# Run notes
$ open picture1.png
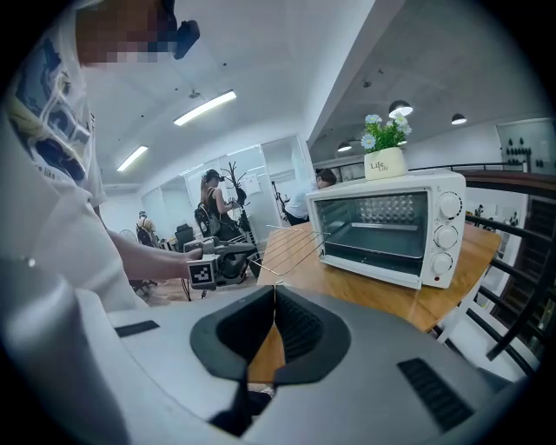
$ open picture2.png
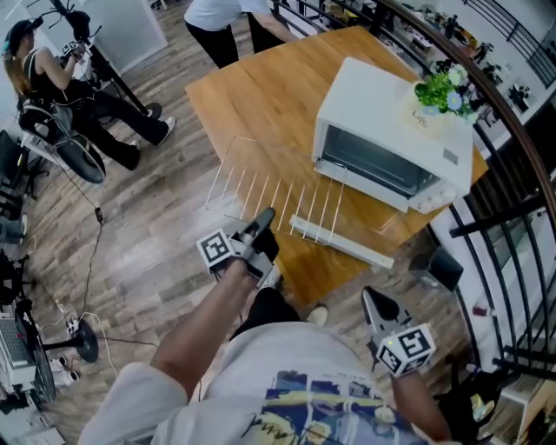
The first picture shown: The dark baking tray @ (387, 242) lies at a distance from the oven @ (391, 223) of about 0.14 m.
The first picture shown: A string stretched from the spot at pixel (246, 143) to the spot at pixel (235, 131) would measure 0.40 m.
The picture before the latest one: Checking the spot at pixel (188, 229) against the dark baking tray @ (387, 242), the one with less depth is the dark baking tray @ (387, 242).
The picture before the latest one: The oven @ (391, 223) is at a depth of 0.42 m.
